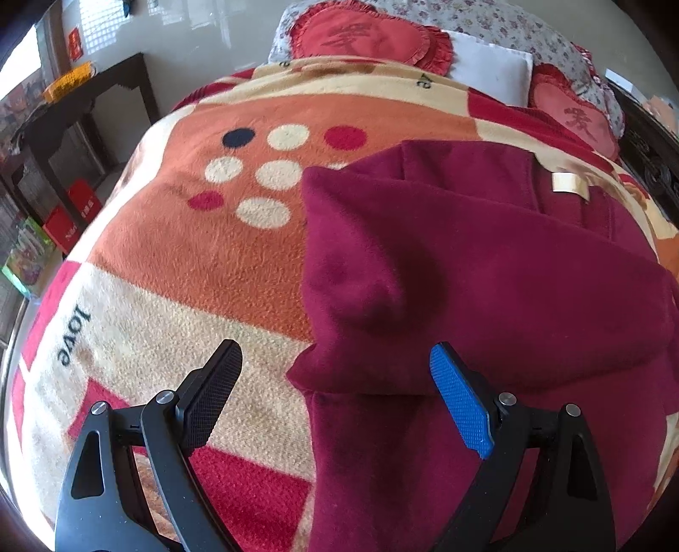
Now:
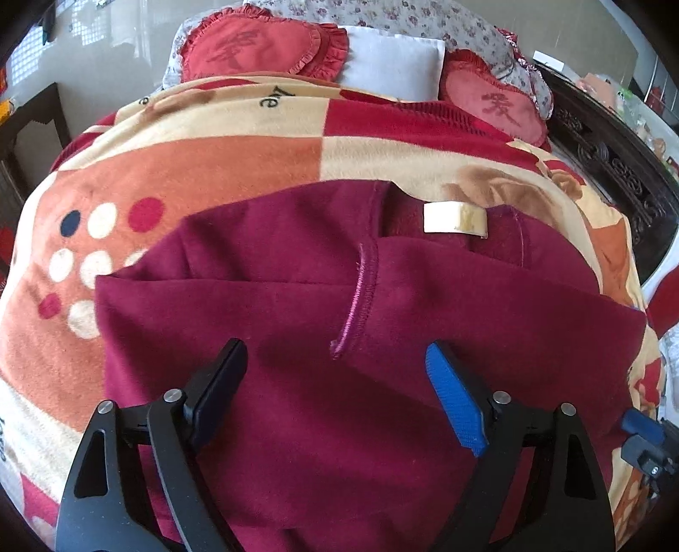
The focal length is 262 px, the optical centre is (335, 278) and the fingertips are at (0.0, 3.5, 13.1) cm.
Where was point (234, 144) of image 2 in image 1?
[409, 107]
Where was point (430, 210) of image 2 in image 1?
[556, 176]
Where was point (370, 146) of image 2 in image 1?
[508, 131]
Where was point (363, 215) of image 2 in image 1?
[522, 169]
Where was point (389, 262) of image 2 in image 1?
[539, 201]
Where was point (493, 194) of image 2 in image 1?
[588, 180]
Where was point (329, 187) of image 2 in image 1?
[501, 147]
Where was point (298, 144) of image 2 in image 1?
[459, 119]
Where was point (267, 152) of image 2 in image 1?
[439, 119]
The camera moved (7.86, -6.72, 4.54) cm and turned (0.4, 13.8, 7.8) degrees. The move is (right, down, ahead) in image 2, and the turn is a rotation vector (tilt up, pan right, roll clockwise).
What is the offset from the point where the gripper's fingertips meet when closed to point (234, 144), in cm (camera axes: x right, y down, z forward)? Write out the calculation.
Same point in image 1: (409, 107)
Lens distortion: too large to triangulate
Depth ≈ 18.0 cm
Right of the camera ≈ -8.1 cm
Down from the camera ≈ -10.8 cm
Offset = (right, down, depth) − fingertips = (-8.1, -10.8, 18.0) − (0.0, 3.5, 13.1) = (-8.1, -14.3, 4.9) cm
Would the fingertips close on that exact spot? no
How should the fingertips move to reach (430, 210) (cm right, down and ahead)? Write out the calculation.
Same point in image 1: (556, 176)
Lens distortion: too large to triangulate
Depth ≈ 14.7 cm
Right of the camera ≈ 5.7 cm
Down from the camera ≈ -4.1 cm
Offset = (right, down, depth) − fingertips = (5.7, -4.1, 14.7) − (0.0, 3.5, 13.1) = (5.7, -7.6, 1.6) cm
Would the fingertips close on that exact spot? no
